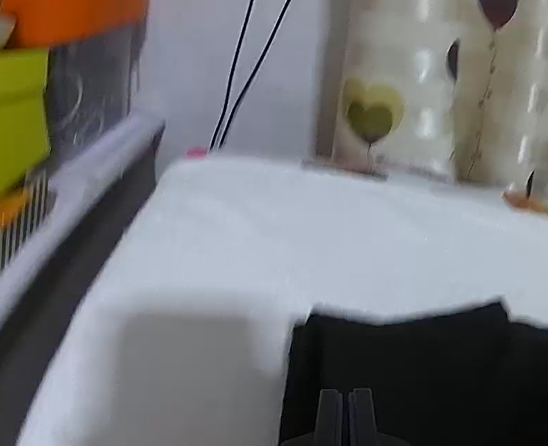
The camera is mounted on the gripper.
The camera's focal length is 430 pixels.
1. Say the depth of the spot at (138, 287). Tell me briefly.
Around 0.261 metres.
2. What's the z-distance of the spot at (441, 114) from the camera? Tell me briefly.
Looks like 0.408 metres.
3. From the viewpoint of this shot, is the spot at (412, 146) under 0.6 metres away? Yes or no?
Yes.
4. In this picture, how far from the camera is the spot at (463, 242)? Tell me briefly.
Close to 0.330 metres.
